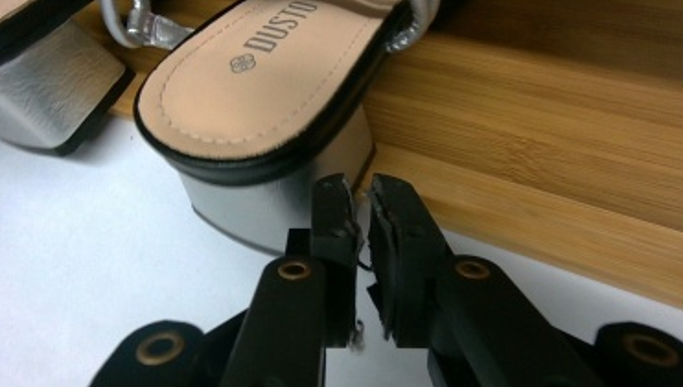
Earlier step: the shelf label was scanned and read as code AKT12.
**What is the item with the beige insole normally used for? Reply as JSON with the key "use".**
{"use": "wearing on the foot"}

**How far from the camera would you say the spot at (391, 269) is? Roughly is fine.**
Close to 8 cm.

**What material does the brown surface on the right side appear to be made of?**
Wood or bamboo

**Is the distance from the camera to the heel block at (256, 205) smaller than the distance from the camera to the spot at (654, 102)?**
Yes

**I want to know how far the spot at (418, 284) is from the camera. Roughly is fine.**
The spot at (418, 284) sits about 8 cm away.

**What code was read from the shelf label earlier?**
AKT12

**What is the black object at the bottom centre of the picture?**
A robot gripper

